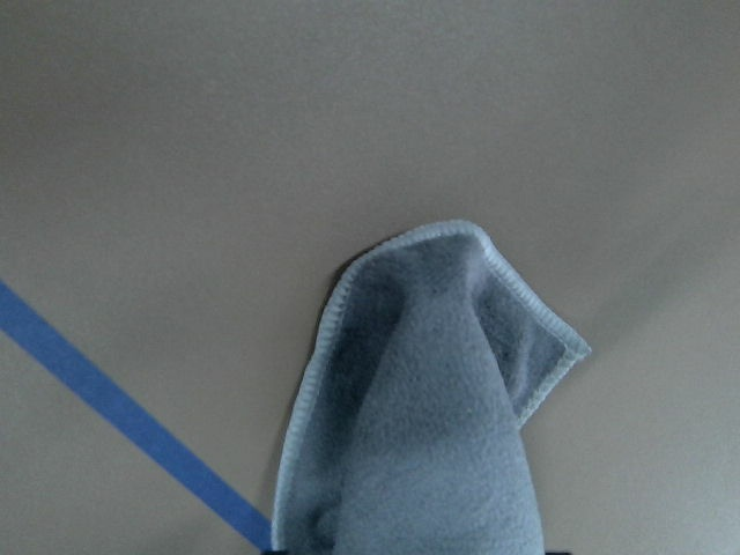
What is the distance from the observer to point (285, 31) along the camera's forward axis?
5.82 inches

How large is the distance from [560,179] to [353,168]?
0.07m

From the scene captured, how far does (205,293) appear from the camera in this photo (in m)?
0.16

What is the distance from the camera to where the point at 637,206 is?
19.8cm

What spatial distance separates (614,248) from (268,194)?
129mm

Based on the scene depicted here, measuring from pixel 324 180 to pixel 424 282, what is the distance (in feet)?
0.14

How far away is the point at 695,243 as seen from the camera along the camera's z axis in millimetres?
211

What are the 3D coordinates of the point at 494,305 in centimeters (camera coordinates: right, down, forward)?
(4.3, 1.1, 18.7)

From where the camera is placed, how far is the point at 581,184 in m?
0.19

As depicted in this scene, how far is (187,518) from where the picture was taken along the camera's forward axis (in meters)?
0.18

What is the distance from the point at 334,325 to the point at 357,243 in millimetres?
28

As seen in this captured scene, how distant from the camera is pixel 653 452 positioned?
9.34 inches

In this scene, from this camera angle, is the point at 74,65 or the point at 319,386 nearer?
the point at 74,65

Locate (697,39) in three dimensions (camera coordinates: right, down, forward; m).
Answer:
(0.114, -0.082, 0.185)

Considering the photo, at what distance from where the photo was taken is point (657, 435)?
0.771ft

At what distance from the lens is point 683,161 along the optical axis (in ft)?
0.65

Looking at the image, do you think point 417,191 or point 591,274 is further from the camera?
point 591,274

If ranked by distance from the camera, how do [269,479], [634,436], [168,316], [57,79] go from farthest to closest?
[634,436]
[269,479]
[168,316]
[57,79]

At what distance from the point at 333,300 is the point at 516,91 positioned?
89mm

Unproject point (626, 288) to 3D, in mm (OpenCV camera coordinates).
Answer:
(99, 5, 207)

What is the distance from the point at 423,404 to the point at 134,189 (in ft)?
0.34

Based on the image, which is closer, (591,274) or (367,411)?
(367,411)

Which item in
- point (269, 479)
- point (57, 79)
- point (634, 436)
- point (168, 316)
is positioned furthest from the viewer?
point (634, 436)
